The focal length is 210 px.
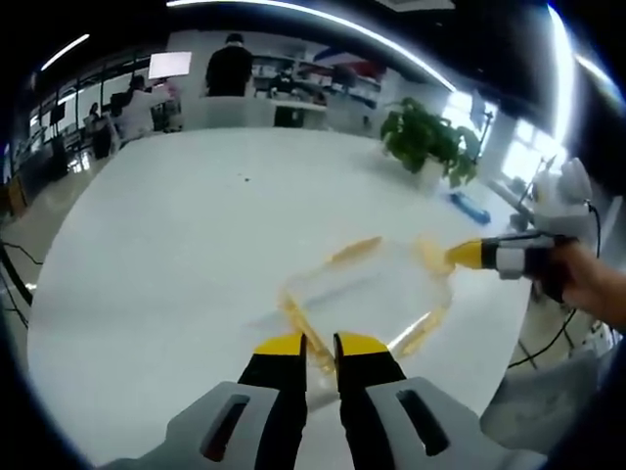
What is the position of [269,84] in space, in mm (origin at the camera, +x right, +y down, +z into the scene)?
(-1016, -3143, 3360)

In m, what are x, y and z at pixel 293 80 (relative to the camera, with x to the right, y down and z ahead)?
(-0.512, -3.228, 3.389)

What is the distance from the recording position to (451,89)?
3.425 m

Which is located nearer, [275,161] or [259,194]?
[259,194]

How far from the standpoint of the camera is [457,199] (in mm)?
630

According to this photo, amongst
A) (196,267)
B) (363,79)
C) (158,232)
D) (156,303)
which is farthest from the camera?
(363,79)

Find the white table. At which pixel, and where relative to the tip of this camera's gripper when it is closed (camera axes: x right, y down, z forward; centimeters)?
[186, 244], offset (-18.8, -4.0, 13.2)

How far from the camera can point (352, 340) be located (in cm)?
9.4

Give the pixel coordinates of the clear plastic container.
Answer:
(367, 281)

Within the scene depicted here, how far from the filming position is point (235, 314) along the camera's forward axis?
20.0 cm

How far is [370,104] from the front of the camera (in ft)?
14.052

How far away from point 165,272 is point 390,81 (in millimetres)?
5962

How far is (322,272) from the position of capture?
27.2 cm

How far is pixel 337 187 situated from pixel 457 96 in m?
5.638

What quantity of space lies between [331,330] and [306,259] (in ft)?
0.354

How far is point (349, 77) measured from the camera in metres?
3.790

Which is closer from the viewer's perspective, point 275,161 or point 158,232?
point 158,232

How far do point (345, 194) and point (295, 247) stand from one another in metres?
0.224

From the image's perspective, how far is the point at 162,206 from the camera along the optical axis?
30.7cm
